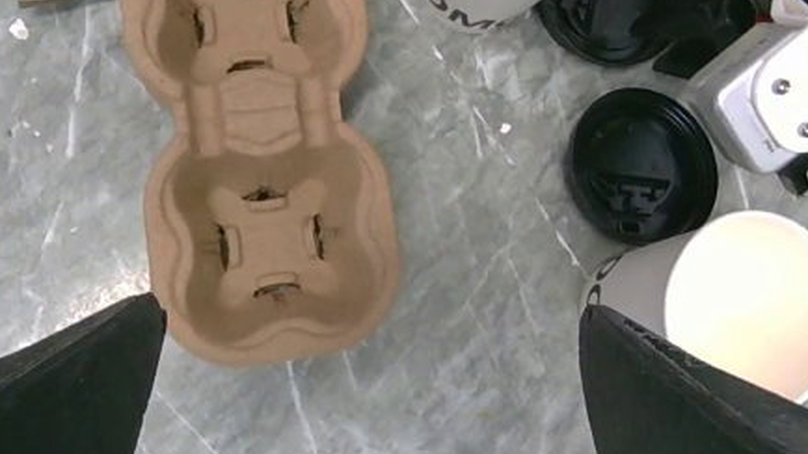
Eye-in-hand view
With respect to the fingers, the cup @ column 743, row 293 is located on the right.
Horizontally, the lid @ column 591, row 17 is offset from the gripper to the right.
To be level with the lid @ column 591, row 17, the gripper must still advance 28.1 cm.
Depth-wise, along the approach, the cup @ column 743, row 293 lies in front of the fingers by 10.2 cm.
